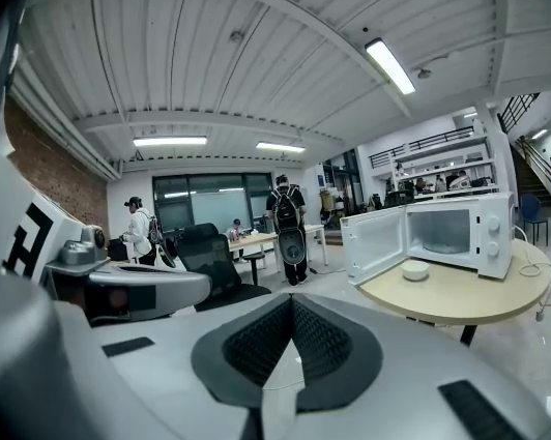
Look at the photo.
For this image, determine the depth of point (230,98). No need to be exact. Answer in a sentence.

The distance between the lens and point (230,98) is 1.98 m.

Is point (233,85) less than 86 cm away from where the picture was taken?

no

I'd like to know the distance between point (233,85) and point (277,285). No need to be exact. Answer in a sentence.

As the crow flies, point (233,85) to point (277,285) is 2.98 m.

